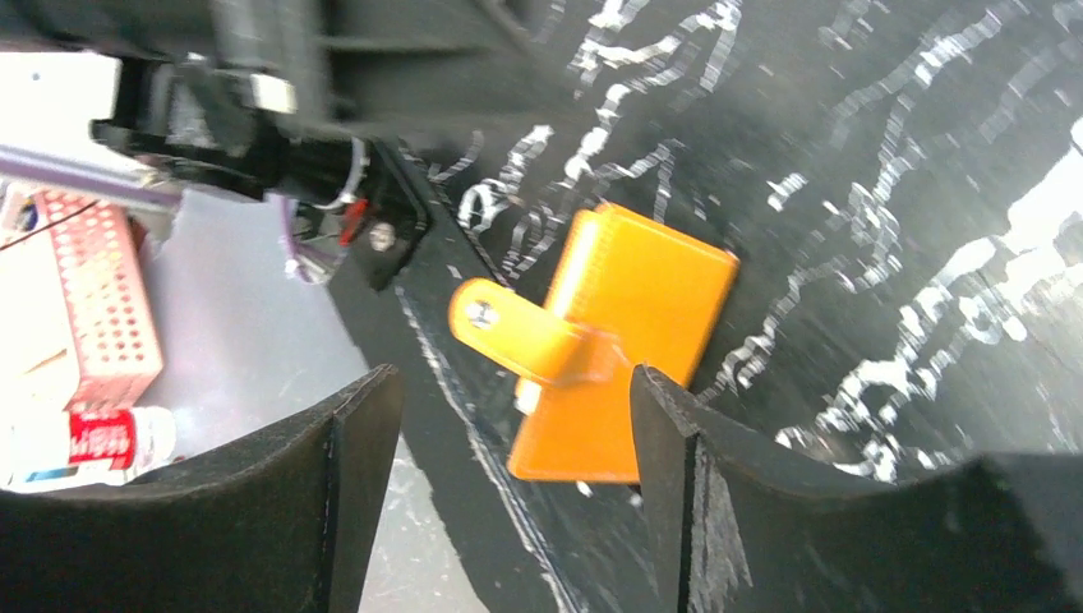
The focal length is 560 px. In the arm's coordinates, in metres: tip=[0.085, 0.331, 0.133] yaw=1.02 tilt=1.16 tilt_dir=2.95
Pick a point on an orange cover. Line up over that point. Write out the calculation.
Orange cover: pixel (640, 321)
Where the gripper would land: (693, 384)
Error right in the image ≈ -0.003 m
Error up in the image ≈ 0.024 m
Image right, in the arm's axes = (cos(yaw), sin(yaw)) = (cos(1.02), sin(1.02)) = (0.523, 0.852)
Image up, in the arm's axes = (-sin(yaw), cos(yaw)) = (-0.852, 0.523)
Move = error right × image right + error up × image up = -0.003 × (0.523, 0.852) + 0.024 × (-0.852, 0.523) = (-0.022, 0.010) m
Target = tip + move = (0.085, 0.331) + (-0.022, 0.010) = (0.063, 0.341) m
Length of the move = √((-0.022)² + 0.010²) = 0.024 m
Lined up to begin with (within 0.02 m)? 0.024 ≥ 0.02, so no
